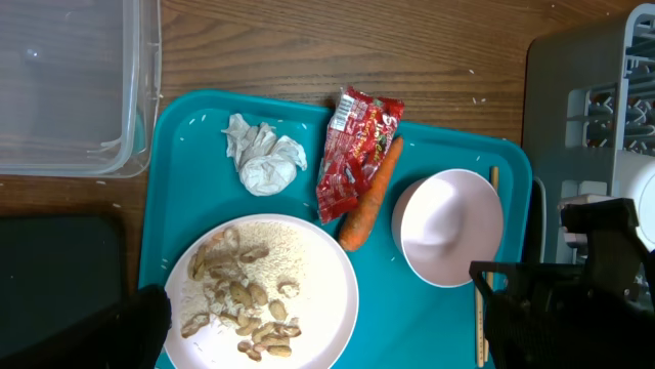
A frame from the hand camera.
from the fingertips to the red crinkled snack wrapper, what's the x, y, z offset in centimeters? axes are x right, y down, z forward.
(3.6, -9.5, 22.2)

Suppose the fingertips of the gripper sit at the origin. Along the camera axes, x right, y down, z forward, where is the white tissue, in centimeters?
(-5.3, -5.9, 20.2)

